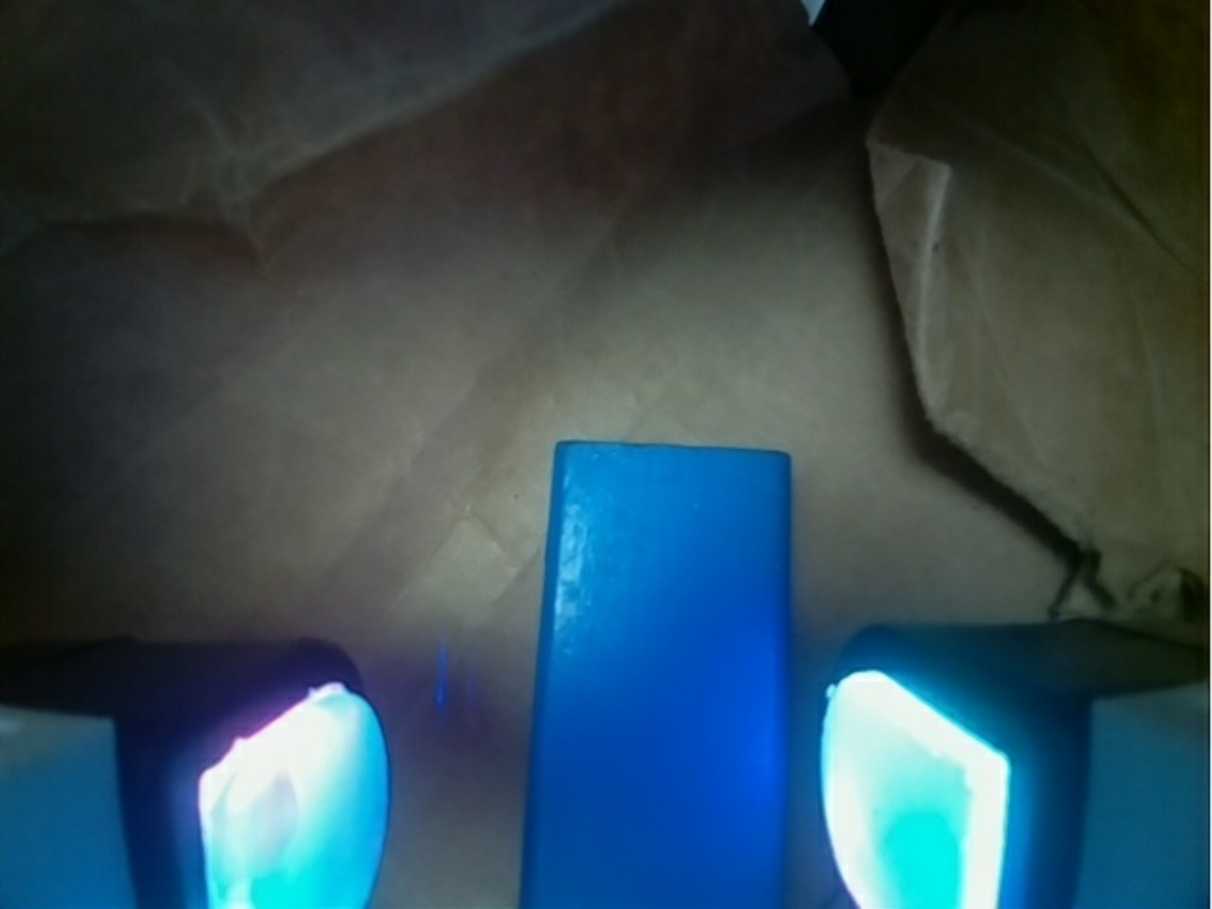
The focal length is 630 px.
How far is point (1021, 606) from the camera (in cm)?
8.1
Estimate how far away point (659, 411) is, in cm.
9.2
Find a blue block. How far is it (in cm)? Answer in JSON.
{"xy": [658, 739], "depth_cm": 7.0}
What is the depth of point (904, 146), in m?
0.090
